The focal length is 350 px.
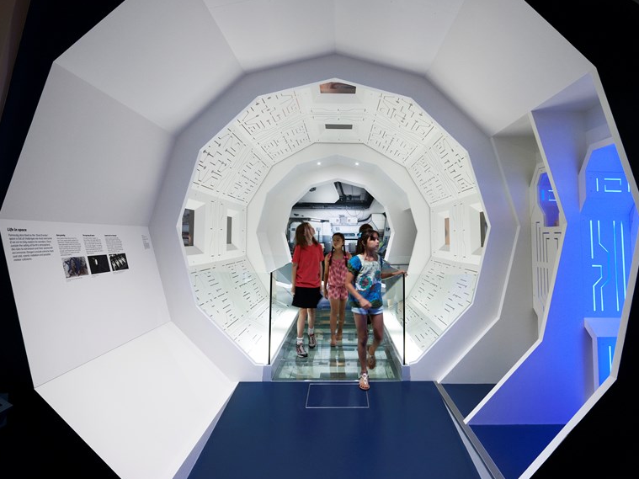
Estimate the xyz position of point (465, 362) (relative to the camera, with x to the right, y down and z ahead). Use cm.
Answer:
(165, 138, 377)

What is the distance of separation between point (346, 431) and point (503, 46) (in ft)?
10.9

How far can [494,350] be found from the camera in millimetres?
3724

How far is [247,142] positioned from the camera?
553 cm

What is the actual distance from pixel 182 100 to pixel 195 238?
2400 mm

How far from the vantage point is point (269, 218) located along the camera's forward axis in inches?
333

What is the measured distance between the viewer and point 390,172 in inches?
274

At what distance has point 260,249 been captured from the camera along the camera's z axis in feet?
25.1

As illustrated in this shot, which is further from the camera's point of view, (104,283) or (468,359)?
(468,359)

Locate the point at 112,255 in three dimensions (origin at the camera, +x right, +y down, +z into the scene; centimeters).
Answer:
(-174, 14, 321)

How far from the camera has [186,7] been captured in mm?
2590

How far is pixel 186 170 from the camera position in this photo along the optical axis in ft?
12.7

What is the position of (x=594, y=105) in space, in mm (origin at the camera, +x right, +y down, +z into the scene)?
(2315, -1125, 2685)

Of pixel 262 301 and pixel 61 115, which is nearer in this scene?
pixel 61 115

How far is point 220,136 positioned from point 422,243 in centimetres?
444

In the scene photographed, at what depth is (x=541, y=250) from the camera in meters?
3.45

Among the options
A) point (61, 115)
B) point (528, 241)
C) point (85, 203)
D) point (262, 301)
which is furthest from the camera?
point (262, 301)

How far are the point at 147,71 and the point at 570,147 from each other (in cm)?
349

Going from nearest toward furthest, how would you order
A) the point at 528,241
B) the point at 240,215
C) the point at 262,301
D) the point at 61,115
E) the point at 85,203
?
the point at 61,115 → the point at 85,203 → the point at 528,241 → the point at 262,301 → the point at 240,215

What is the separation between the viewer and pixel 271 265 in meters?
8.36

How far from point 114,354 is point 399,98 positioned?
12.9 feet

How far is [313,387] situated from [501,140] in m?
3.45

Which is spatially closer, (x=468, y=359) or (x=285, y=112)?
(x=468, y=359)
